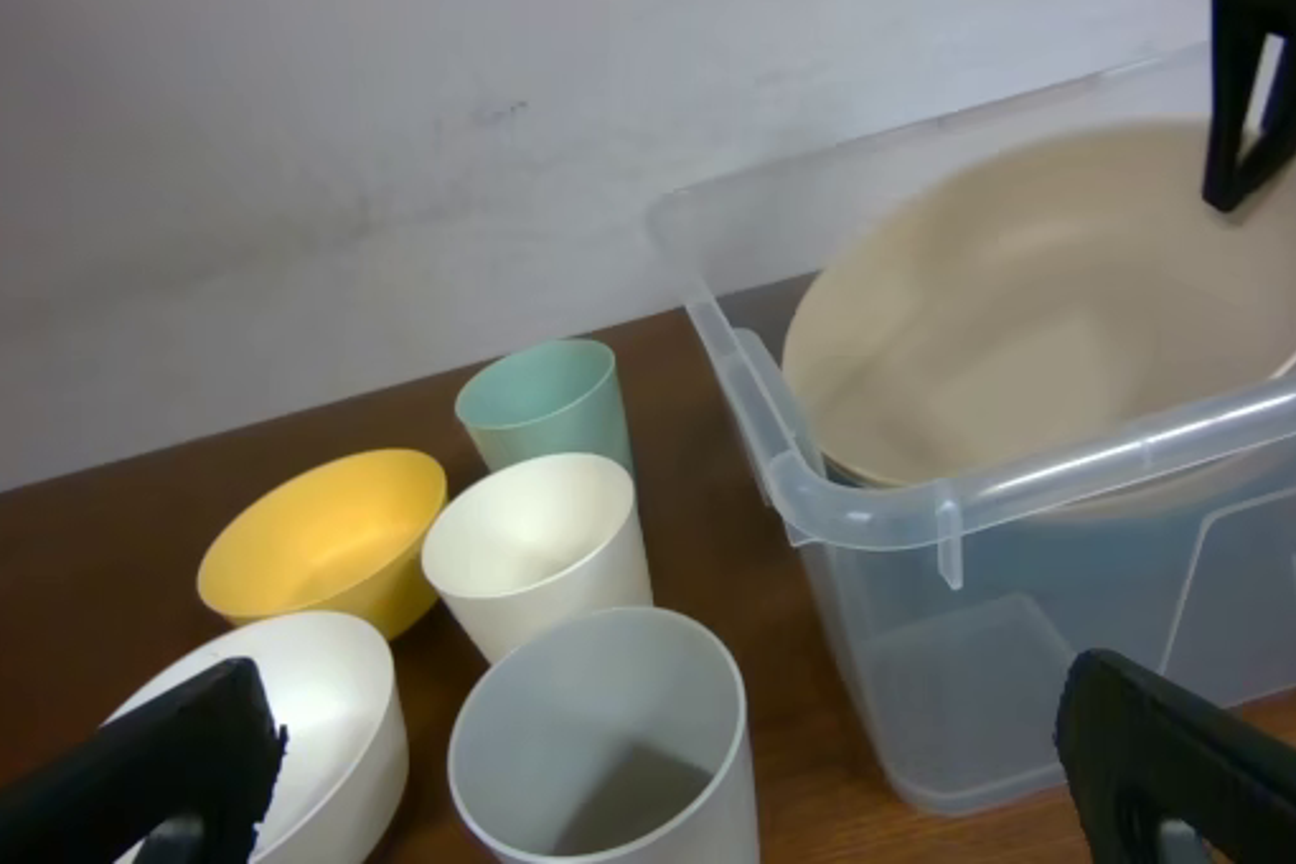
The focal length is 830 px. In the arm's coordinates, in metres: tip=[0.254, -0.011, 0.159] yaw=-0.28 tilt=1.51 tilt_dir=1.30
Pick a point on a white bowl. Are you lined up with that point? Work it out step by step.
White bowl: pixel (321, 651)
Spot straight below the gripper: below the picture
Error right in the picture ≈ -0.175 m
Error up in the picture ≈ 0.170 m
Picture right, in the arm's axes = (cos(yaw), sin(yaw)) = (cos(-0.28), sin(-0.28)) = (0.961, -0.276)
Picture up, in the arm's axes = (-sin(yaw), cos(yaw)) = (0.276, 0.961)
Move = error right × picture right + error up × picture up = -0.175 × (0.961, -0.276) + 0.170 × (0.276, 0.961) = (-0.121, 0.212) m
New position = tip + move = (0.254, -0.011) + (-0.121, 0.212) = (0.133, 0.201) m
Length of the move = √((-0.121)² + 0.212²) = 0.244 m
Lined up (within 0.02 m)? 0.244 ≥ 0.02, so no
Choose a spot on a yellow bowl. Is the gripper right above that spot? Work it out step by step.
Yellow bowl: pixel (313, 550)
Spot straight below the gripper: below the picture
Error right in the picture ≈ -0.229 m
Error up in the picture ≈ 0.271 m
Picture right, in the arm's axes = (cos(yaw), sin(yaw)) = (cos(-0.28), sin(-0.28)) = (0.961, -0.276)
Picture up, in the arm's axes = (-sin(yaw), cos(yaw)) = (0.276, 0.961)
Move = error right × picture right + error up × picture up = -0.229 × (0.961, -0.276) + 0.271 × (0.276, 0.961) = (-0.145, 0.324) m
New position = tip + move = (0.254, -0.011) + (-0.145, 0.324) = (0.109, 0.313) m
Length of the move = √((-0.145)² + 0.324²) = 0.355 m
Lined up (within 0.02 m)? 0.355 ≥ 0.02, so no
